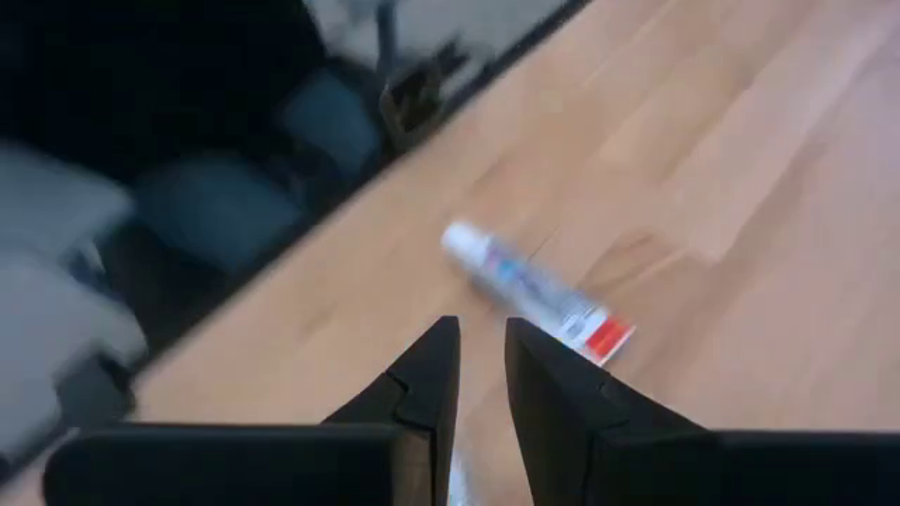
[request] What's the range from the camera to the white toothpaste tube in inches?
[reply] ~8.2 in
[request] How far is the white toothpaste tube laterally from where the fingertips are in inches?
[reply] 1.5 in right
